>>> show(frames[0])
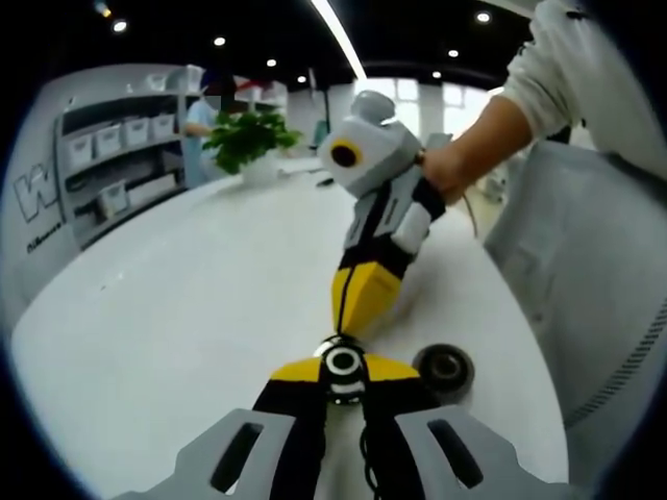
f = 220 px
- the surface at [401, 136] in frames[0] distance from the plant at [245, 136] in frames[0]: 657 mm.
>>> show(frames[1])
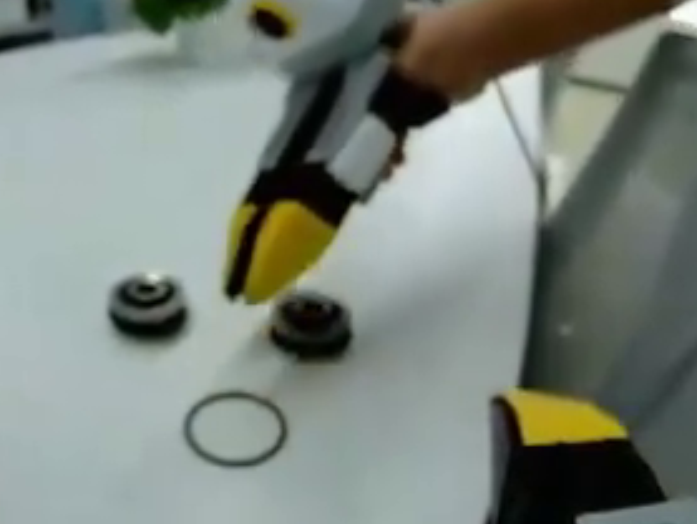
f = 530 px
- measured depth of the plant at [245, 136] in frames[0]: 613 mm.
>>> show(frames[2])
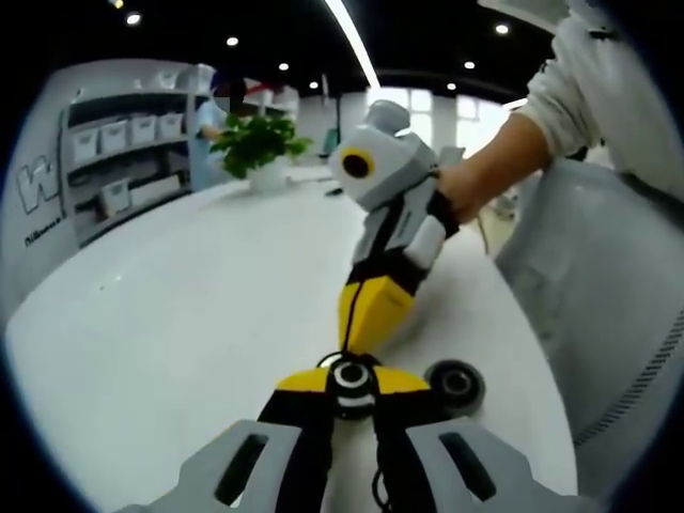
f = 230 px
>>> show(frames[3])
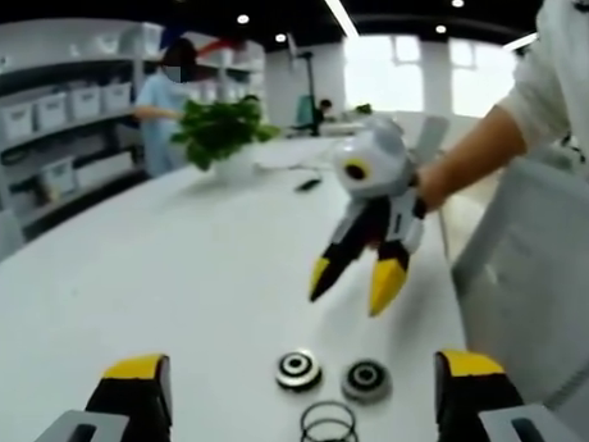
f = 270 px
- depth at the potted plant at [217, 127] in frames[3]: 783 mm.
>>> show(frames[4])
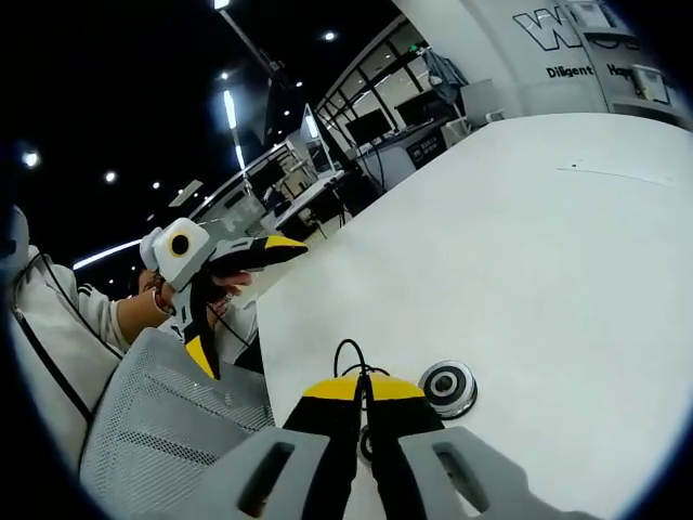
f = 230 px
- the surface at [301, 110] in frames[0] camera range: 4426 mm.
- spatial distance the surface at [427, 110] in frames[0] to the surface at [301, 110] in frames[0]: 2958 mm.
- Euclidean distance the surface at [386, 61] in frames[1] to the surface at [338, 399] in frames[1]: 159 mm.
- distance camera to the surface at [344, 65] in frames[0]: 3565 mm.
